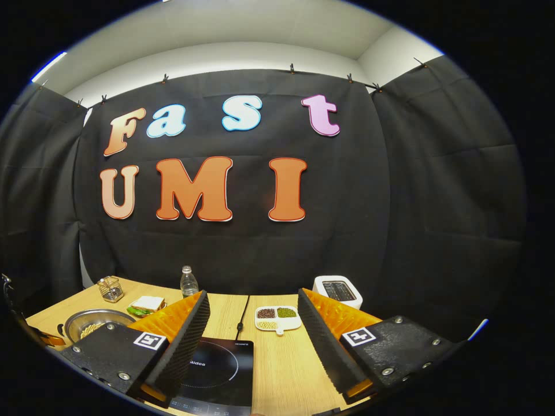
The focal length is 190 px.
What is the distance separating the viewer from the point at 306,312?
0.397 feet

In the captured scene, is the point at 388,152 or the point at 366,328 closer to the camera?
the point at 366,328

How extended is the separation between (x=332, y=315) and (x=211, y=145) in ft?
2.693

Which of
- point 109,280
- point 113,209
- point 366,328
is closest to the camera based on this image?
point 366,328

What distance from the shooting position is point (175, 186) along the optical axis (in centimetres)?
72.5

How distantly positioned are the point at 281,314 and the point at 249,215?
471 mm

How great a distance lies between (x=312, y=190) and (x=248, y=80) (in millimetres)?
750

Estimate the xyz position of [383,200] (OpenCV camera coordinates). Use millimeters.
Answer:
(535, -44, 824)

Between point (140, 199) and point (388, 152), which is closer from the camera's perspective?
point (140, 199)

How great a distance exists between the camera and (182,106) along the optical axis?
28.41 inches

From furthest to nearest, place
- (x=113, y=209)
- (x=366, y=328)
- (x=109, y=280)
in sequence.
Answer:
(x=113, y=209), (x=109, y=280), (x=366, y=328)

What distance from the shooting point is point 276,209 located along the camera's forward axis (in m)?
0.788

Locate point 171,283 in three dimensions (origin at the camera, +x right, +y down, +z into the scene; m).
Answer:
(-0.516, 0.437, 0.745)

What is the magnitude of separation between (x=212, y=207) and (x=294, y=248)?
412 mm

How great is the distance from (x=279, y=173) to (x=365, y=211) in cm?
45.3

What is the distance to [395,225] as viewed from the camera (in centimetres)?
78.9

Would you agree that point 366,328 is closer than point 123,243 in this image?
Yes

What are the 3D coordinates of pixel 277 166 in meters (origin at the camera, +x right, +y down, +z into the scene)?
(0.005, -0.201, 0.781)

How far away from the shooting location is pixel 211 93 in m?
0.739

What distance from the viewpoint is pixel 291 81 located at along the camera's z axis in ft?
2.569

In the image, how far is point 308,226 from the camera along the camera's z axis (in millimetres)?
806

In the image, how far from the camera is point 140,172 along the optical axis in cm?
70.1

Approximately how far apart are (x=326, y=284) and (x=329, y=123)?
31.41 inches
